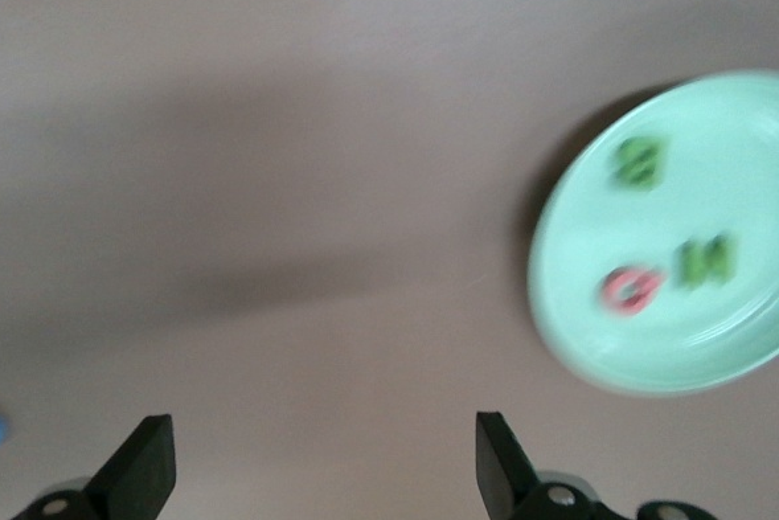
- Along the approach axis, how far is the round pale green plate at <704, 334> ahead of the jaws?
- About 169 mm
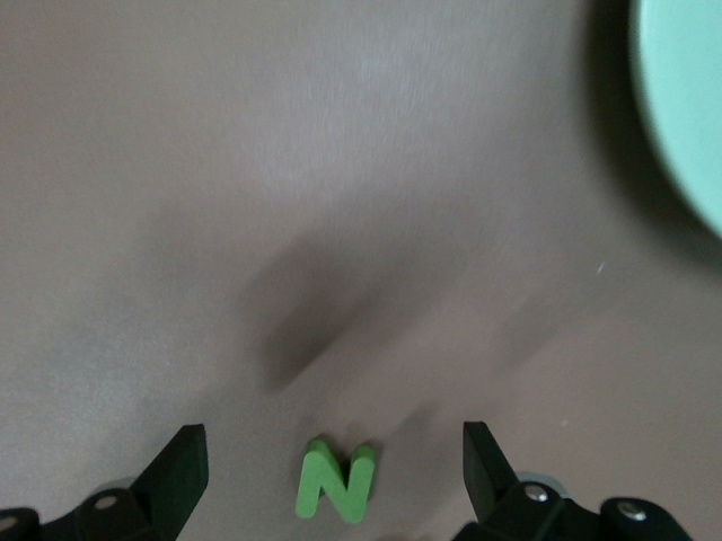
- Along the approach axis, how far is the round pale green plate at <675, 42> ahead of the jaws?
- About 8 mm
